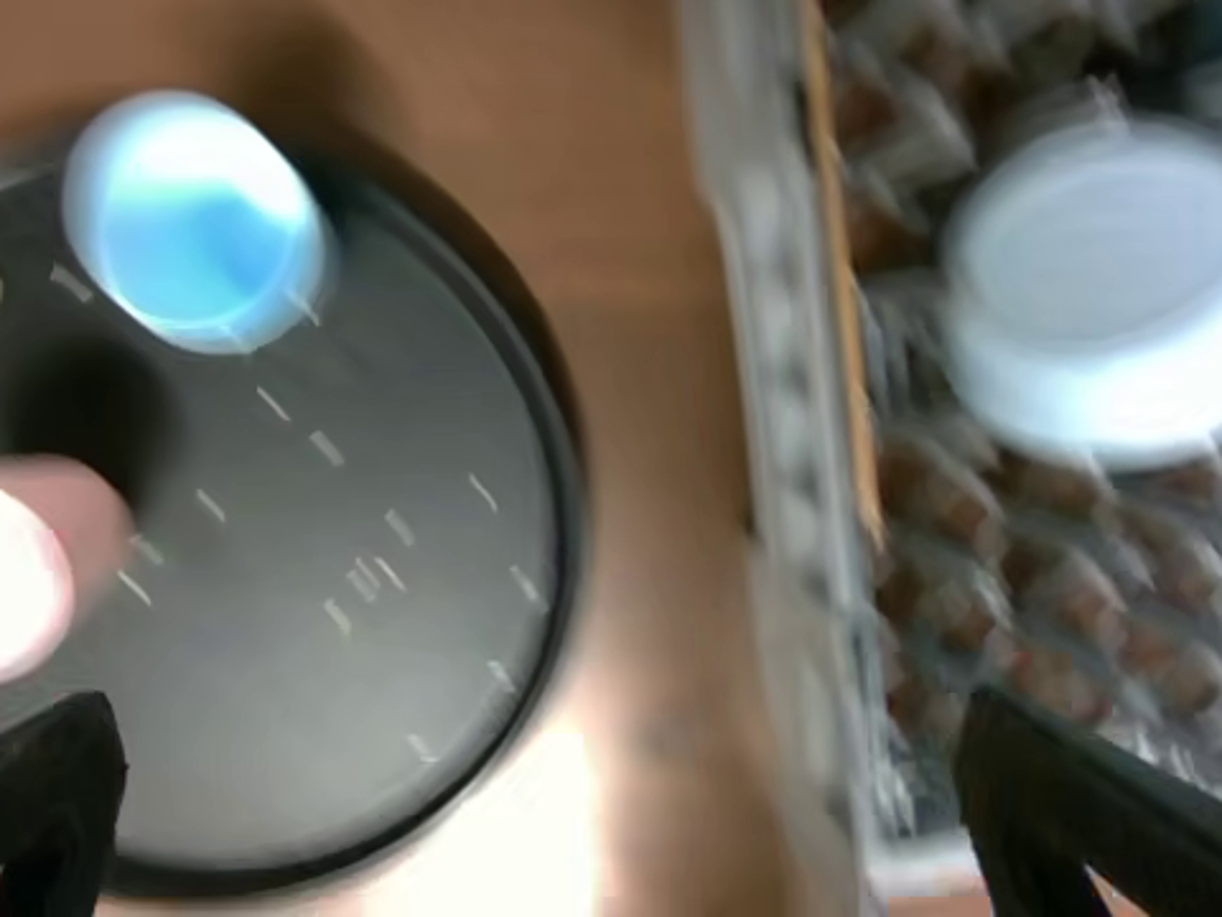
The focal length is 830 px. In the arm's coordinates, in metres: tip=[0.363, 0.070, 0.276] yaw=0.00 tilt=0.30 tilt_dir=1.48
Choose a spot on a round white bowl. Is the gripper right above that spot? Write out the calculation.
Round white bowl: at (1126, 286)
Where the gripper would land: (519, 449)
Gap right in the picture ~ 0.198 m
Gap up in the picture ~ 0.068 m
Picture right, in the arm's axes = (cos(yaw), sin(yaw)) = (cos(0.00), sin(0.00)) = (1.000, 0.000)
Picture up, in the arm's axes = (-sin(yaw), cos(yaw)) = (0.000, 1.000)
Move = gap right * picture right + gap up * picture up = 0.198 * (1.000, 0.000) + 0.068 * (0.000, 1.000) = (0.198, 0.068) m
Target = tip + move = (0.363, 0.070) + (0.198, 0.068) = (0.561, 0.138) m
Length of the move = sqrt(0.198**2 + 0.068**2) = 0.209 m
Lined up (within 0.02 m)? 0.209 >= 0.02, so no
